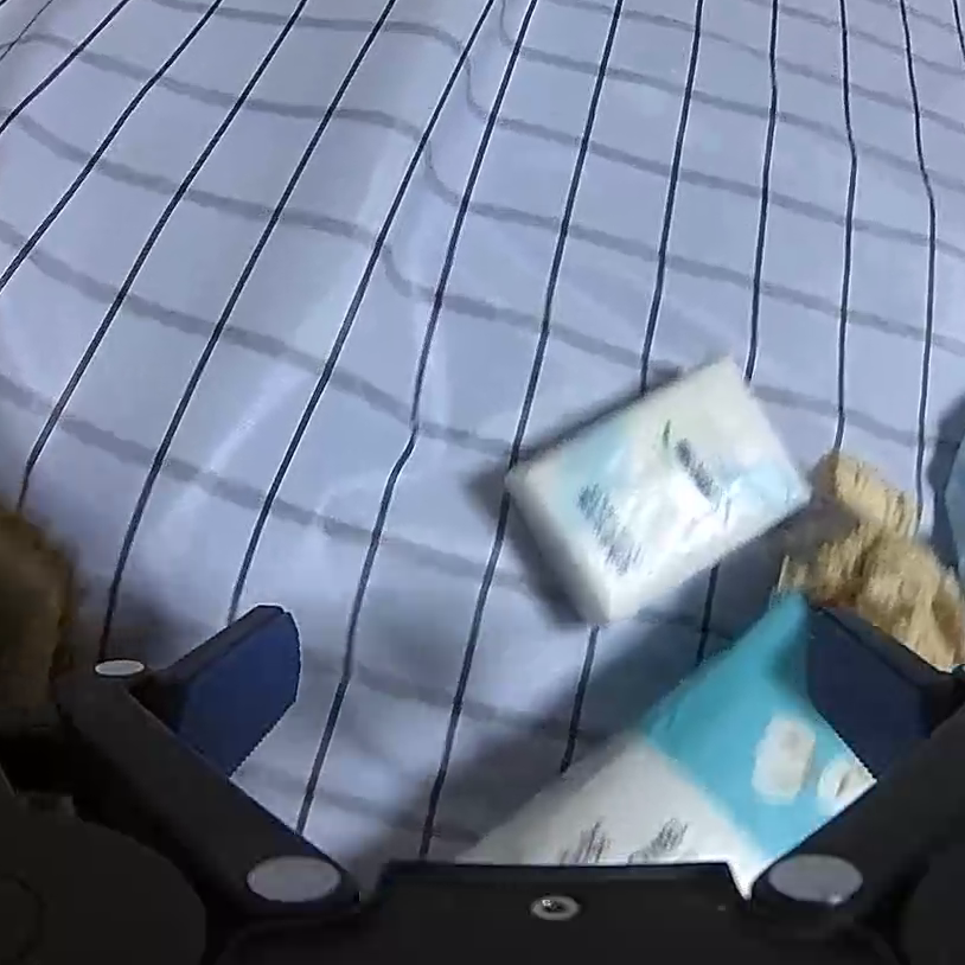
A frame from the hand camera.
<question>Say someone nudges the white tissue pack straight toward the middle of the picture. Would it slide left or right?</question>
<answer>Left</answer>
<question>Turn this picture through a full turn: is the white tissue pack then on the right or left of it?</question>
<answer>Right</answer>
